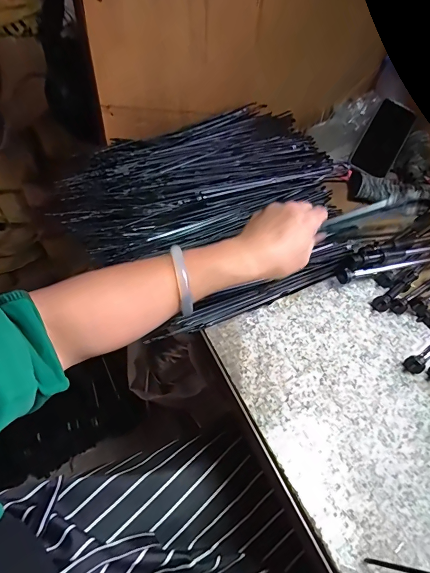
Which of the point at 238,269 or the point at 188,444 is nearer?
the point at 238,269

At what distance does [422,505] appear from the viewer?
309 mm

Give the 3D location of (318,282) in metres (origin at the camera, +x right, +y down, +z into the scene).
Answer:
(0.138, -0.006, 0.459)

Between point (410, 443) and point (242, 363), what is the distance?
0.596 feet

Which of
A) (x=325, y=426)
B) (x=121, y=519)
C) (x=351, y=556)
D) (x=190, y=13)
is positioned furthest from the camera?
(x=190, y=13)

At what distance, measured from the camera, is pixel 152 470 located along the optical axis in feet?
1.377

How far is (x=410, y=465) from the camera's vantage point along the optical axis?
12.96 inches

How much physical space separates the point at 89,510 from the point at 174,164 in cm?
43.4

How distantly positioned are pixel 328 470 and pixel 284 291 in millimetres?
206

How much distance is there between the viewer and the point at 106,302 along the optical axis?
0.289 meters

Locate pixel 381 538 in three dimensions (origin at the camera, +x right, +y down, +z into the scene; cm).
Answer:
(14.2, 21.4, 29.2)

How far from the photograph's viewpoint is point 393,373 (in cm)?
38.7

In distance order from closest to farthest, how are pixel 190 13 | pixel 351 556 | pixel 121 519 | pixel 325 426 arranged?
1. pixel 351 556
2. pixel 325 426
3. pixel 121 519
4. pixel 190 13

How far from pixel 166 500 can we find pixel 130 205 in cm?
36.6

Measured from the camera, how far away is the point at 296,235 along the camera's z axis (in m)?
0.344

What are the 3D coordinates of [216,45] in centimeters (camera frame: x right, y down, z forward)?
(0.2, -35.2, 50.4)

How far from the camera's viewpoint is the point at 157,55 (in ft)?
1.568

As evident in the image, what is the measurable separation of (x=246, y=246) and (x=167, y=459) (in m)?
0.293

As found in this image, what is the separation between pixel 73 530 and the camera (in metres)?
0.354

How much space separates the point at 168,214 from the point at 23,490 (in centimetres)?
37.0

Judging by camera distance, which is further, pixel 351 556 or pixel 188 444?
pixel 188 444

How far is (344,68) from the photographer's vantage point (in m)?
0.608

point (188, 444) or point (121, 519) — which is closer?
point (121, 519)
